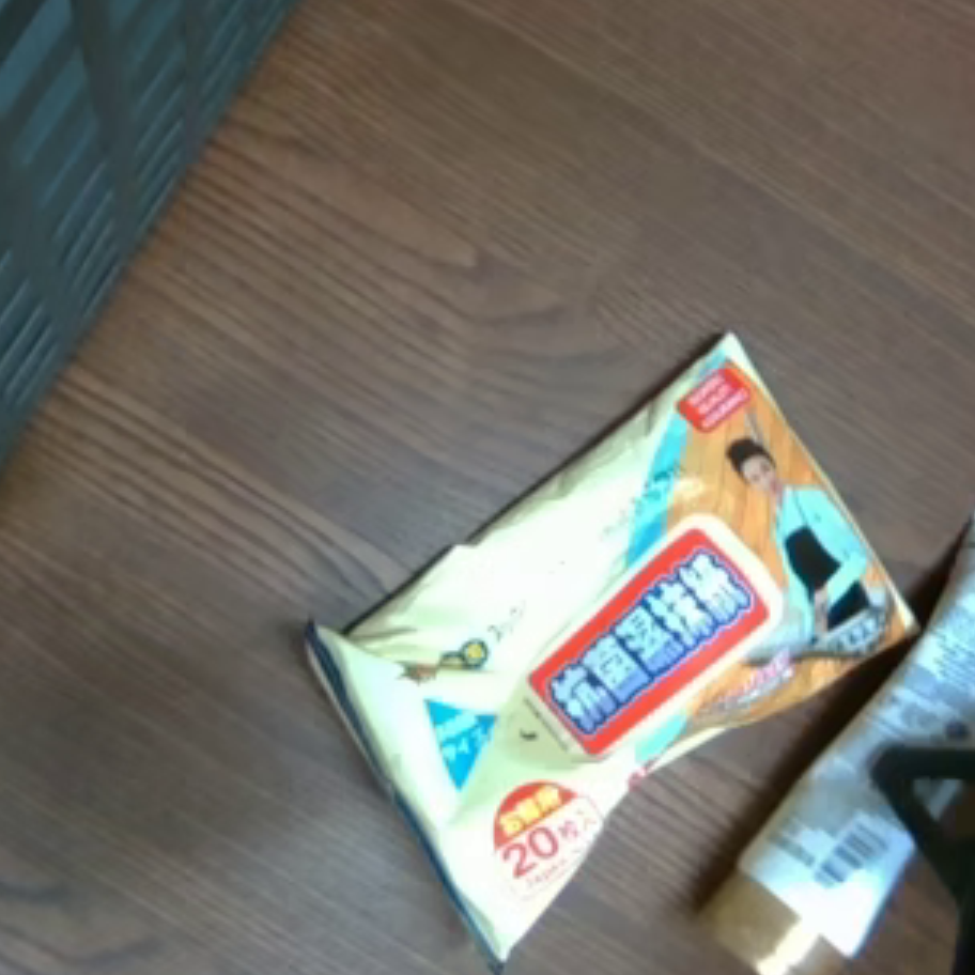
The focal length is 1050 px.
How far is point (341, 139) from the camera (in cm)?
40.9
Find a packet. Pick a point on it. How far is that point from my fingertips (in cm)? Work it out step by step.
Where the fingertips would meet: pixel (384, 907), depth: about 9.5 cm
Packet: pixel (665, 598), depth: about 36.9 cm
Forward = object depth - fingertip depth = 36.9 - 9.5 = 27.4 cm
Right of the fingertips: about 9.7 cm
Down from the fingertips: about -1.3 cm
Total distance = sqrt(forward^2 + right^2 + down^2) = sqrt(27.4^2 + 9.7^2 + (-1.3)^2) = 29.1 cm
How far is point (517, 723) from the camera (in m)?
0.366
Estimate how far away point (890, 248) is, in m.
0.434
